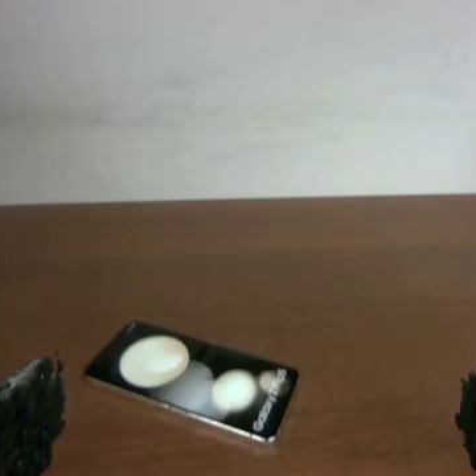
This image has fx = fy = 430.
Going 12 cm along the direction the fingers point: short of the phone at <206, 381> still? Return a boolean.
true
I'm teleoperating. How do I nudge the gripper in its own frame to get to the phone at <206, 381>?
It's 5.0 cm to the left, 17.8 cm down and 18.4 cm forward.
